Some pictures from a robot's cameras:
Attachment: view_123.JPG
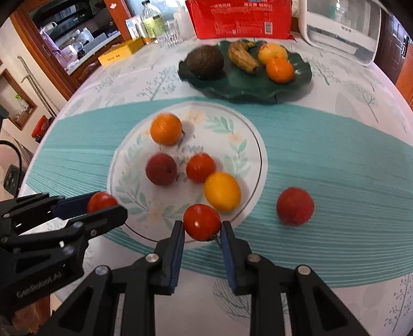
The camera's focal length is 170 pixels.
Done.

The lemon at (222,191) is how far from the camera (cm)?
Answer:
Roughly 14.0 centimeters
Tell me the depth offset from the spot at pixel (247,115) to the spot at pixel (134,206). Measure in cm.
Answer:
Roughly -3.8 centimeters
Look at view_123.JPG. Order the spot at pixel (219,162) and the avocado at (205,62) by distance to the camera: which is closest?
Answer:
The spot at pixel (219,162)
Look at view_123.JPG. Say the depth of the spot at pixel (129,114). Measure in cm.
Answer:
Roughly 26.8 centimeters
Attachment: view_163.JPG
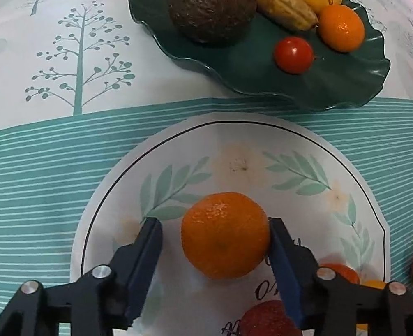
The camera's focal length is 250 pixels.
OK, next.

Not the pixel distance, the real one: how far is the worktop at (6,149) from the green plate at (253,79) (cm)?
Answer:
Roughly 16.9 centimeters
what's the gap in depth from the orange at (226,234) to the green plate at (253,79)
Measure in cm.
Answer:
Roughly 5.1 centimeters
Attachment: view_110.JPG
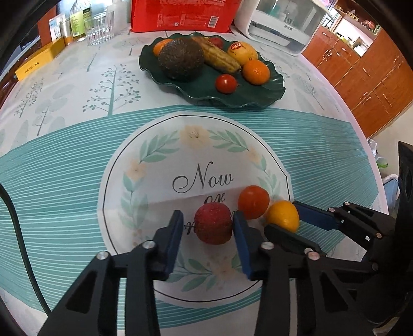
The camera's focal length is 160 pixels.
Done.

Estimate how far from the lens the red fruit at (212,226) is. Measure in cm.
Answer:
Roughly 10.8 centimeters
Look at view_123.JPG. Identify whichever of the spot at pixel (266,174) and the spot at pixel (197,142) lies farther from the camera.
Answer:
The spot at pixel (197,142)
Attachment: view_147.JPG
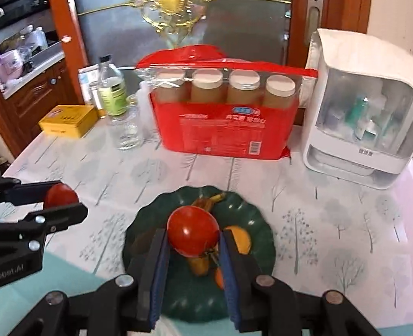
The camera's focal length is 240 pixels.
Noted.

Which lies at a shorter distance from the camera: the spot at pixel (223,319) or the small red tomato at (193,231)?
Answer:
The small red tomato at (193,231)
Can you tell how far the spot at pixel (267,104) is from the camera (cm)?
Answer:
Roughly 40.3 centimeters
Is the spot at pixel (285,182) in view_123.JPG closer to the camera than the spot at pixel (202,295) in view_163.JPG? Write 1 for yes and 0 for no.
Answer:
0
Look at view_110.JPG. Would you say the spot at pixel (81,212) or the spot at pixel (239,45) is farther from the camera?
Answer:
The spot at pixel (239,45)
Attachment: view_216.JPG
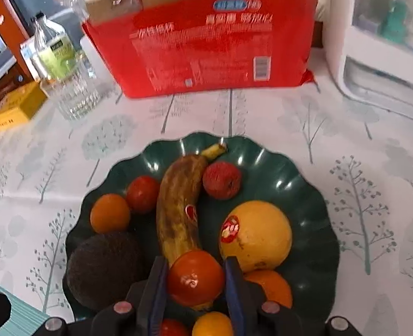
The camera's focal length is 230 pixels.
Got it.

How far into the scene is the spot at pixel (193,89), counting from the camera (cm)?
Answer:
Roughly 32.3 centimeters
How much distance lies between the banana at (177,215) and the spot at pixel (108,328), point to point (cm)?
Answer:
Roughly 12.0 centimeters
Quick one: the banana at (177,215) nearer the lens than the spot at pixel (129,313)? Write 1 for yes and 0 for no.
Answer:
0
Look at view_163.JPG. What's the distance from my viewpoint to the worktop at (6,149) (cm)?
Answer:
Roughly 12.8 centimeters
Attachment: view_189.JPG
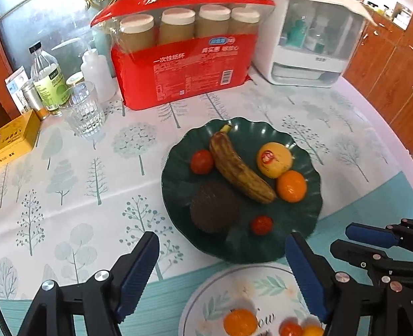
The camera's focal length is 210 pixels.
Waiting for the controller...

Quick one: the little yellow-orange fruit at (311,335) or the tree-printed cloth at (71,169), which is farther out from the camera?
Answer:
The tree-printed cloth
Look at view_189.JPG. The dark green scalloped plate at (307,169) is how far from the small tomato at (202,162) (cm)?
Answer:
Roughly 17.1 centimeters
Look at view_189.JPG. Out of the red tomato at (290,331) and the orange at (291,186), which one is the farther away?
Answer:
The orange
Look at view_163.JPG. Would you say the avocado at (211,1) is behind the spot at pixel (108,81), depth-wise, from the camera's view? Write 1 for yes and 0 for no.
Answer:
0
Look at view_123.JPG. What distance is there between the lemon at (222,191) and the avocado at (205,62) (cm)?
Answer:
Roughly 20.4 centimeters
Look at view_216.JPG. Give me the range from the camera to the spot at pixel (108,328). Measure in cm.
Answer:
Roughly 5.6 centimeters
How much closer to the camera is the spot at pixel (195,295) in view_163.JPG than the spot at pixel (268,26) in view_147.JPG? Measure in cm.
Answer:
36.5 centimeters
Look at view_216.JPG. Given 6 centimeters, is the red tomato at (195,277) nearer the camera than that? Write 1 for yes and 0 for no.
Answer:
0
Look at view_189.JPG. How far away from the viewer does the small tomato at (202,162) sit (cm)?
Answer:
Roughly 29.7 centimeters
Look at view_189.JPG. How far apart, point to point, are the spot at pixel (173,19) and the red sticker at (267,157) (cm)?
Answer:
Roughly 26.7 centimeters
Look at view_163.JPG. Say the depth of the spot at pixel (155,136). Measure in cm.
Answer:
Roughly 14.5 centimeters
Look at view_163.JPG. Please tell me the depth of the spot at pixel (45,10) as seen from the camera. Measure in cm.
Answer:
Roughly 17.3 centimeters
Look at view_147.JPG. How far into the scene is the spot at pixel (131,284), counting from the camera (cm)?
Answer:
Roughly 7.3 centimeters
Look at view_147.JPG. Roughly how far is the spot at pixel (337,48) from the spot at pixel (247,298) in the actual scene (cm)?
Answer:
Roughly 39.0 centimeters
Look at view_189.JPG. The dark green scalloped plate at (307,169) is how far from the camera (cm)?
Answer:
Roughly 30.5 centimeters
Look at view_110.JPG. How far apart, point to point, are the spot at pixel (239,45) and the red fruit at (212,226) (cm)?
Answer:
Roughly 27.0 centimeters
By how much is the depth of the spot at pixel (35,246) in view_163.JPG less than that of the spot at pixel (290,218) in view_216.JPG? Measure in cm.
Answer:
7.4 centimeters
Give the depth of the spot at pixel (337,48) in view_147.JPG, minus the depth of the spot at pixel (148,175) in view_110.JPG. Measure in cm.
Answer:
16.2 centimeters
